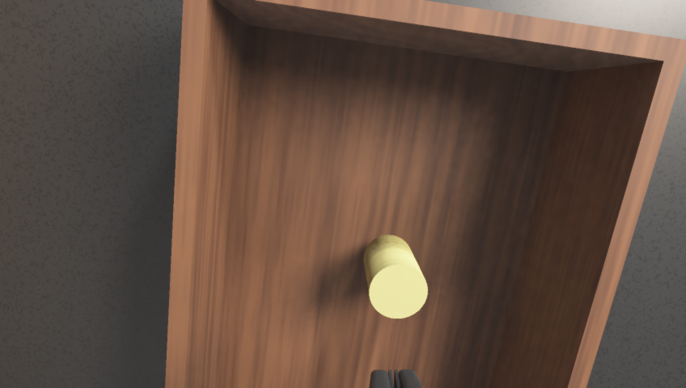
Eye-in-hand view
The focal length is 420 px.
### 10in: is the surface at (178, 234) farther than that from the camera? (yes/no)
no

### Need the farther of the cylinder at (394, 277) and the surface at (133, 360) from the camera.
the surface at (133, 360)

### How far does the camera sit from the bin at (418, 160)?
about 8.4in

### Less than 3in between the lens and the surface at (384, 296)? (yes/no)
no

